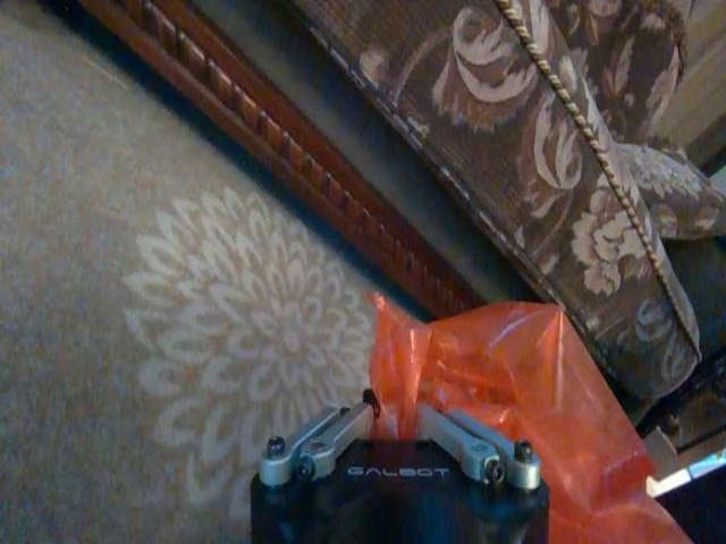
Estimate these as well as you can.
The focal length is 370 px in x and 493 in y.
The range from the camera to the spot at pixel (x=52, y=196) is 38.9 cm.
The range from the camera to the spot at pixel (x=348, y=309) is 69.6 cm.
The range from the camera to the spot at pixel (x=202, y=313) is 46.0 cm.
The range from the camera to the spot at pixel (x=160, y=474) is 34.7 cm.
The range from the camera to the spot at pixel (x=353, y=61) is 43.9 cm.
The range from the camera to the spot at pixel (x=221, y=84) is 50.2 cm.
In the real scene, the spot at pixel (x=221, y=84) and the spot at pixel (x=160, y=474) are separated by 37.1 cm, point to point.
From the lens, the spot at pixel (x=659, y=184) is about 101.1 cm away.
